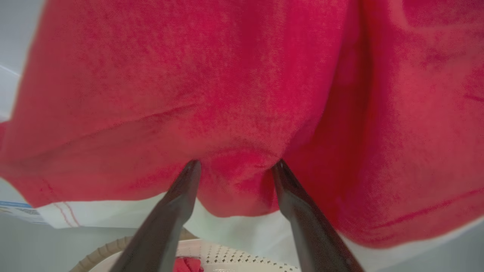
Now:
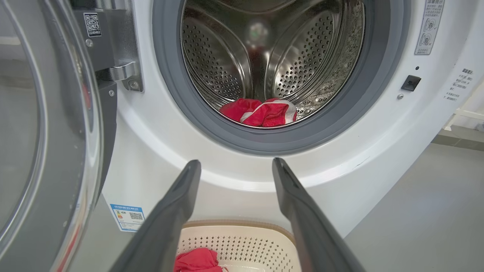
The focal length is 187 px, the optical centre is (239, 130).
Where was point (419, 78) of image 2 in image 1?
out of view
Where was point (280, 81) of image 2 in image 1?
out of view
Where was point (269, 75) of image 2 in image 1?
out of view
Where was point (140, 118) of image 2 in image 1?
out of view
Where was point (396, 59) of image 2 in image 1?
out of view
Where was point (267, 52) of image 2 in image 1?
out of view
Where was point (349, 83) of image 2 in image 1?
out of view
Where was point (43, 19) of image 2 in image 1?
out of view
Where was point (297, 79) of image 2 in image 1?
out of view
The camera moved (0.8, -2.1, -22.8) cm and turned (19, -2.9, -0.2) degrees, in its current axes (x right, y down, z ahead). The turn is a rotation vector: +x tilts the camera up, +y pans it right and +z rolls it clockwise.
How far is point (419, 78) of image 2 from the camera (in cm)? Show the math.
In image 1: out of view, so can't triangulate
Estimated depth ≈ 24.2 cm
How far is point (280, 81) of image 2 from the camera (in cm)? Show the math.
In image 1: out of view, so can't triangulate
Estimated depth ≈ 55.3 cm
